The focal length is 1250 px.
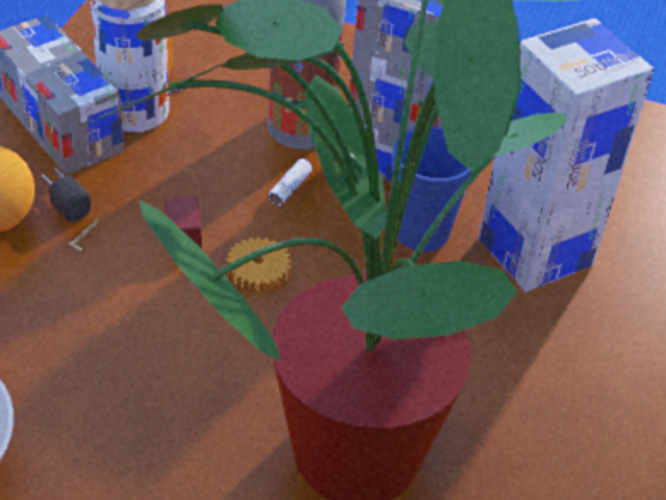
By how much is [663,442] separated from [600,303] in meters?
0.136

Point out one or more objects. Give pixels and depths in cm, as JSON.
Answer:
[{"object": "plug", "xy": [69, 197], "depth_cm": 101.0}, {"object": "battery", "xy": [290, 182], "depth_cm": 106.2}, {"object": "box", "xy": [57, 93], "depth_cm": 104.0}]

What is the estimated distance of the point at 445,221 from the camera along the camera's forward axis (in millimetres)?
1009

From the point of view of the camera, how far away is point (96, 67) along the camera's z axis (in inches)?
42.06

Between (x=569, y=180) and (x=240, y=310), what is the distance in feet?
1.277

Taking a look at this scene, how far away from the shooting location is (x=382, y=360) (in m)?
0.797

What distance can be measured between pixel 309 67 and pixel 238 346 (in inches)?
10.02

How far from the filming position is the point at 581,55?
0.898 m

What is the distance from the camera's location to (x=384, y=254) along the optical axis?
2.426 ft

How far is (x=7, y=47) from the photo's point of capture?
3.547 ft

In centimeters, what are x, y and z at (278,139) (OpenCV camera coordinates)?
(-4.9, -9.9, 111.7)

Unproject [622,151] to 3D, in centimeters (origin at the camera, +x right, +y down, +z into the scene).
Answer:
(21.5, -7.3, 94.2)

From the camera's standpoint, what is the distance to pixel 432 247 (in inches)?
40.57

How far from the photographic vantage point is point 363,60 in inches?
40.03
